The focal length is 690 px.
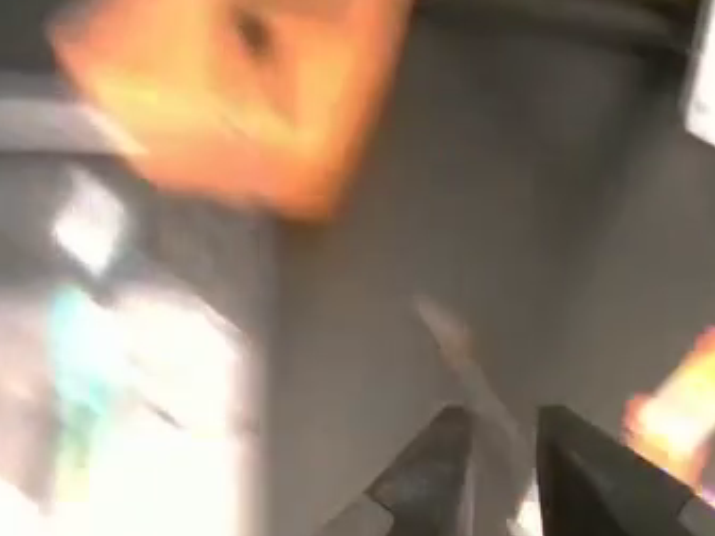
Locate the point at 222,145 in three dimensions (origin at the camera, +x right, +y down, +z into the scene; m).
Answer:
(-0.066, -0.061, 0.359)

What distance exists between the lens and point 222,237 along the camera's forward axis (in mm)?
383

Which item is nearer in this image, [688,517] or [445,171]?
[688,517]

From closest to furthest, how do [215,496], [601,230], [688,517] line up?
1. [688,517]
2. [215,496]
3. [601,230]

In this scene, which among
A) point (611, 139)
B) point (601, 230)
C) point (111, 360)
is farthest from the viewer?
point (611, 139)

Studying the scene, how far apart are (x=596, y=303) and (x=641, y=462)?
313 millimetres

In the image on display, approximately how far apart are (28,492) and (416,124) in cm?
30.2

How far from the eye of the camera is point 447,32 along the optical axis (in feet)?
1.719

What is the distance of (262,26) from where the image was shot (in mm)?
493

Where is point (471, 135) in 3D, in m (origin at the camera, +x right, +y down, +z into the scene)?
(0.076, -0.087, 0.455)

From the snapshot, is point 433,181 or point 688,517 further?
point 433,181

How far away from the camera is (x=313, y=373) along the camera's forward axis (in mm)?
335

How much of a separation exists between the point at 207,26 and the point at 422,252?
0.215m

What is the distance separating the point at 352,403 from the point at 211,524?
0.082 m

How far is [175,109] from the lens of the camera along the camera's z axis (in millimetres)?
346

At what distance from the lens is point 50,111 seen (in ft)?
1.420

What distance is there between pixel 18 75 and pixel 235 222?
17.6cm

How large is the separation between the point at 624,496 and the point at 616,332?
0.314 metres

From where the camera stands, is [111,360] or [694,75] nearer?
[111,360]

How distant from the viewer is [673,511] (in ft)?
0.214

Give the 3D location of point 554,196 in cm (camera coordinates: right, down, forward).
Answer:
(12.4, -4.5, 42.5)

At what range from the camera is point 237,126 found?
13.55 inches

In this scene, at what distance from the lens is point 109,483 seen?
0.295m
